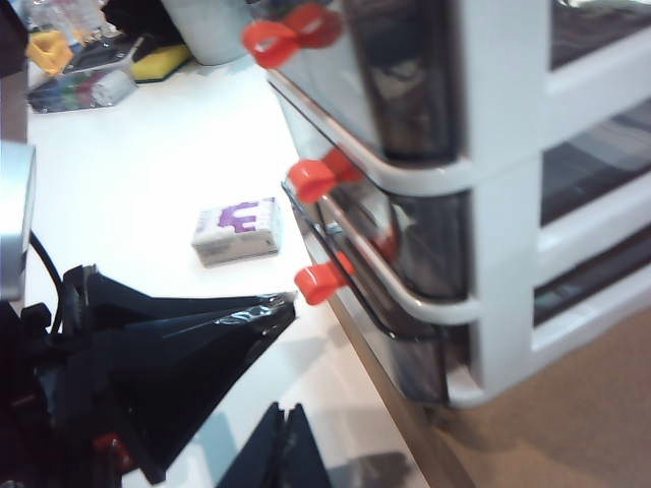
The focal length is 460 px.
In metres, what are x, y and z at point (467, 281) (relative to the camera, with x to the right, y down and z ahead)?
(0.039, 0.011, 0.133)

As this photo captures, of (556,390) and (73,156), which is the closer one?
(556,390)

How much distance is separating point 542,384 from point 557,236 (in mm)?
69

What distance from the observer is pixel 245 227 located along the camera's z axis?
401mm

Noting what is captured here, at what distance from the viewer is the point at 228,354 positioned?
0.618 feet

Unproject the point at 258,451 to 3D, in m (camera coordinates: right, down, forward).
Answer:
(-0.013, 0.037, 0.082)

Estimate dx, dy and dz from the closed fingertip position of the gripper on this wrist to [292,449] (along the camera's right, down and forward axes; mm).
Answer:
(2, 0, -12)

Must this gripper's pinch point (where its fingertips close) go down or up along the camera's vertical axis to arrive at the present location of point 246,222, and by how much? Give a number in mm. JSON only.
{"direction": "up", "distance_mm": 55}

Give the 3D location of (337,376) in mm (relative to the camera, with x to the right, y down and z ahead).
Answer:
(4, 89, 306)

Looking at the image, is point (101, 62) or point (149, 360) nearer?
point (149, 360)

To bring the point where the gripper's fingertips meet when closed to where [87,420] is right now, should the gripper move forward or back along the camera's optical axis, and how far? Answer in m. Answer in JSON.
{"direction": "forward", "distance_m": 0.057}

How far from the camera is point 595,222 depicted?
140mm

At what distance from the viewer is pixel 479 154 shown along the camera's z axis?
0.107m

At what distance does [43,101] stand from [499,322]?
98.2 centimetres

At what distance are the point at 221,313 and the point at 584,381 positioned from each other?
0.146 m

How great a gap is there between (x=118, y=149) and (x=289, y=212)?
0.361 metres

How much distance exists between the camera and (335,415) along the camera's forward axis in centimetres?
28.5

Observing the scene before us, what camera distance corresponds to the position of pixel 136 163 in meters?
0.628

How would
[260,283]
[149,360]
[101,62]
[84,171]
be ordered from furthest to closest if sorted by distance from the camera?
[101,62] > [84,171] > [260,283] > [149,360]

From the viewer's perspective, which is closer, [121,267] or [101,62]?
[121,267]

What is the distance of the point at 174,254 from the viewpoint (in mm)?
449

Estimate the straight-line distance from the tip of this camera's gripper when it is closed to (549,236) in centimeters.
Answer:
9.3

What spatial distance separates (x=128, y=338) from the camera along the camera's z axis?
0.599 ft

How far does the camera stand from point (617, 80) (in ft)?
0.361

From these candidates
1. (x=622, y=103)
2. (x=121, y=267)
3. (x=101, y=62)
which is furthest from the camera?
(x=101, y=62)

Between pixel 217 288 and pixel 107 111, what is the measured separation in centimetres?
57.6

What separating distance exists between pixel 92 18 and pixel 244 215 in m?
1.031
